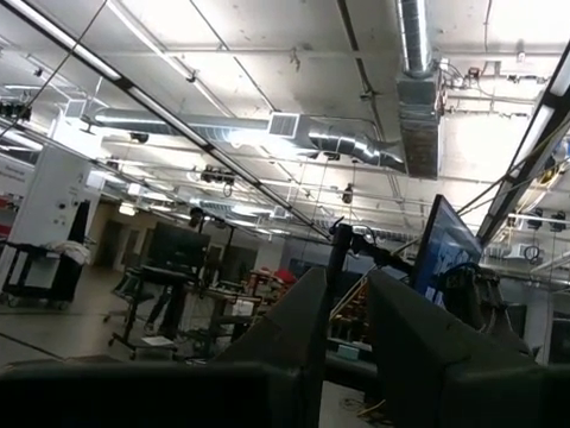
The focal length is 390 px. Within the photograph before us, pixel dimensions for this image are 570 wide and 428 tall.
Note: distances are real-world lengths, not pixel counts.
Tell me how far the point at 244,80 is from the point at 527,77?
2140 millimetres

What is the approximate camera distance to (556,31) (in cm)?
201.3

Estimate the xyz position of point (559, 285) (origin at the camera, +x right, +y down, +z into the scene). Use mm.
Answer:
(3272, 856, 4305)

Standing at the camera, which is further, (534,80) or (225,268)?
(225,268)

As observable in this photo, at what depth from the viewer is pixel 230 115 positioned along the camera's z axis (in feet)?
12.948

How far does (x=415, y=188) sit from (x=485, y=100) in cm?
182.6

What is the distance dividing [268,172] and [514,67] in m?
3.190

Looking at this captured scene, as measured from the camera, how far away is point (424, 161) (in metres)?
3.172

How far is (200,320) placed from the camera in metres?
4.265

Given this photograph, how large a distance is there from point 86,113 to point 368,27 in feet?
10.398

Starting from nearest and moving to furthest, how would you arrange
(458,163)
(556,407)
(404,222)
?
1. (556,407)
2. (458,163)
3. (404,222)

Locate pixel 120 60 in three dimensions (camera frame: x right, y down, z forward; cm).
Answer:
(-141.1, -132.6, 342.0)

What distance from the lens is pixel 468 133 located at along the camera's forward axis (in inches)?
122.04

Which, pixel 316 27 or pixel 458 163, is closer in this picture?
pixel 316 27

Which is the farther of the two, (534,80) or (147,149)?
(147,149)

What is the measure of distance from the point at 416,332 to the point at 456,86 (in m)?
2.971

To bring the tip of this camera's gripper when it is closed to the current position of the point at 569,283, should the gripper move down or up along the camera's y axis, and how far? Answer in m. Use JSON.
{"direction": "down", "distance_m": 0.805}

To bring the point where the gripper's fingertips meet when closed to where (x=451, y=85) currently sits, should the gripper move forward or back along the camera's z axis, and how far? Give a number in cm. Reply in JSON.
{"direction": "forward", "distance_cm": 249.6}

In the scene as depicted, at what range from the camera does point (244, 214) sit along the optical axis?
199.76 inches

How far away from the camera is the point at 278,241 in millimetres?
4894

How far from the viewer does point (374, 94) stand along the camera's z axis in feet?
9.938

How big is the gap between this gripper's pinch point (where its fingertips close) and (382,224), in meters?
4.943

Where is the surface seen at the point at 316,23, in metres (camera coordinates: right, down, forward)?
(0.206, -1.227, 2.470)

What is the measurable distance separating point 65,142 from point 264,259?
105.83 inches

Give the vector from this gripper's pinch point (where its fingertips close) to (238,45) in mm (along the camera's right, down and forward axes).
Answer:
(-364, -1275, 2801)

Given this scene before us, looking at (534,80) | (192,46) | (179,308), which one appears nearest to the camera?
(534,80)

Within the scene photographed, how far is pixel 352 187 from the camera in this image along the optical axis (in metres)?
4.839
